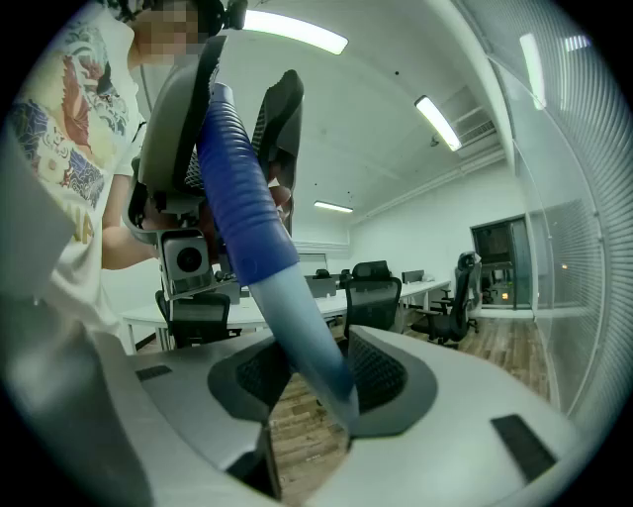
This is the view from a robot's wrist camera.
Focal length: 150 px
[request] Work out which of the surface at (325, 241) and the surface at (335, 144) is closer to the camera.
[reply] The surface at (335, 144)
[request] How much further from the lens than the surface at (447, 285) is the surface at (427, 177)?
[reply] 0.51m
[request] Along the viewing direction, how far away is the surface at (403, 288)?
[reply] 2.54m
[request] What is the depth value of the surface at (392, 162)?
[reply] 3.39m
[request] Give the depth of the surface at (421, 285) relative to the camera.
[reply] 2.67m
